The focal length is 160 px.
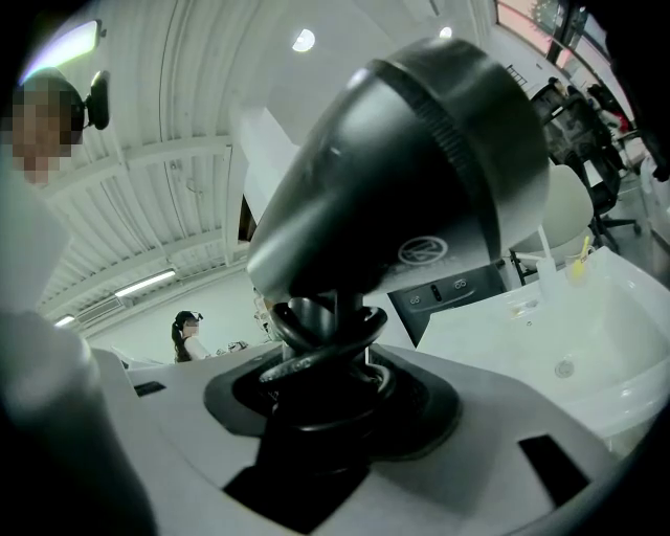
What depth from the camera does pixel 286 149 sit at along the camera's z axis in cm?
84.8

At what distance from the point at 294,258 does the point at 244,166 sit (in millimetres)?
2107

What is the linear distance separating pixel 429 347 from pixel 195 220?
314.4cm

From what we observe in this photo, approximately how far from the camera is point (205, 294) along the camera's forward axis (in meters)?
3.239

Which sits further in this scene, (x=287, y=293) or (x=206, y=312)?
(x=206, y=312)

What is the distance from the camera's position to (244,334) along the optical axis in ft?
10.843

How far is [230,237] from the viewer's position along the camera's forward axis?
8.651ft

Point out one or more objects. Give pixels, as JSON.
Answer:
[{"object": "hair dryer", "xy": [407, 178]}, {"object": "basin", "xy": [544, 335]}]

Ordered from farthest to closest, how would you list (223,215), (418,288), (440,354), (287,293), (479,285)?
(223,215) > (418,288) > (479,285) > (440,354) > (287,293)

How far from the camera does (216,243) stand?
2.825 metres

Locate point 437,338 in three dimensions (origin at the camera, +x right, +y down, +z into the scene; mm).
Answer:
(362, 259, 481)

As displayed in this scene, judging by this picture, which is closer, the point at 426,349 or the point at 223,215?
the point at 426,349

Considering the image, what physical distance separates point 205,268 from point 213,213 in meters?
1.964

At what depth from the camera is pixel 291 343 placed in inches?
3.14

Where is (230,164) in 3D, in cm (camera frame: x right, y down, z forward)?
(-115.4, -111.9, 138.4)

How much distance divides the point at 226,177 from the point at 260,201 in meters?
0.559

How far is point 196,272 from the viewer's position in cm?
320.6

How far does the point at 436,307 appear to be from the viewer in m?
0.716
